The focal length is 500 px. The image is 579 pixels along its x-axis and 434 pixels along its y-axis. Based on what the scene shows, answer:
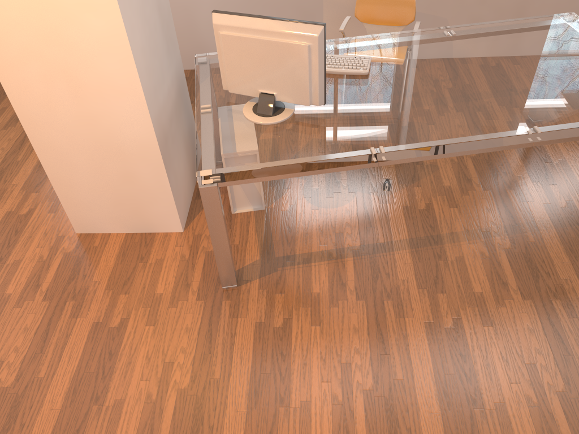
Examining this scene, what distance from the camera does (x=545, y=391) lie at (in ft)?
6.87

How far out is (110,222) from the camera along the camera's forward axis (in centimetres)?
284

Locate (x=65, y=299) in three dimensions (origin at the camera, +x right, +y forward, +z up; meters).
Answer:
(-1.14, 2.56, -0.42)

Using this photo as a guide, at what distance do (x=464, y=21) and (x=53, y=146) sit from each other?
3.12 m

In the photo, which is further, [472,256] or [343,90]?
[472,256]

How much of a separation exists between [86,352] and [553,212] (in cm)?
258

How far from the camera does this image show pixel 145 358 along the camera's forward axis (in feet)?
7.54

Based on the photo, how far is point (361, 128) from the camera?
222 centimetres

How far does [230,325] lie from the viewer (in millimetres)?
2403

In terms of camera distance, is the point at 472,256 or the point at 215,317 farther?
the point at 472,256

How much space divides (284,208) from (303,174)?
0.85 m

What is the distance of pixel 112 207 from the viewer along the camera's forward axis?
2751 millimetres

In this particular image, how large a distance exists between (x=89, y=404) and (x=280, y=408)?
82 centimetres

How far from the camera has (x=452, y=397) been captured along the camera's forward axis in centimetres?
209

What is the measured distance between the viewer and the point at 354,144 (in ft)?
7.03

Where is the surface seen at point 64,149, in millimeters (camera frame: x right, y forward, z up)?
(-1112, 2480, 334)

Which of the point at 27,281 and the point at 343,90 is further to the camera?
the point at 27,281

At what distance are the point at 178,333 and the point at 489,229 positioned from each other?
5.71ft

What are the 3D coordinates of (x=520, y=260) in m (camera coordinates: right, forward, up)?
(1.20, 2.60, -0.22)

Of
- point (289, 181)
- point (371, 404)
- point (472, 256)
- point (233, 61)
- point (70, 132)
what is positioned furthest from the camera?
point (289, 181)

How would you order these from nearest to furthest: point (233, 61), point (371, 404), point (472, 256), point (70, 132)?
point (371, 404), point (233, 61), point (70, 132), point (472, 256)

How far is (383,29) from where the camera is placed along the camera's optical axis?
136 inches

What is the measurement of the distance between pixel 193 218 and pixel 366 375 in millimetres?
1365
